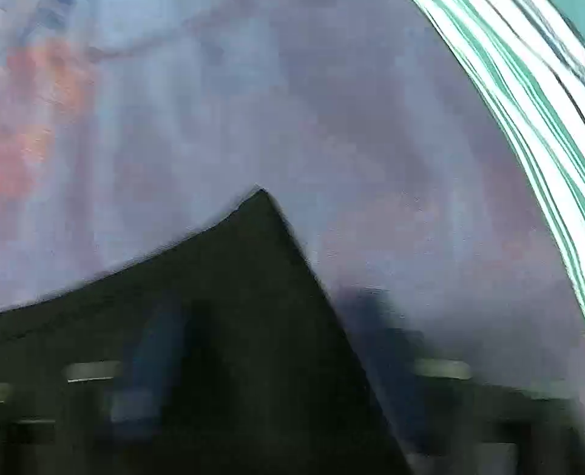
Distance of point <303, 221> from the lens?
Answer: About 115 mm.
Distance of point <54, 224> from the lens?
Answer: About 118 mm.
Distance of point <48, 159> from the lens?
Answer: About 127 mm.
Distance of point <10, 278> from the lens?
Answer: About 112 mm.
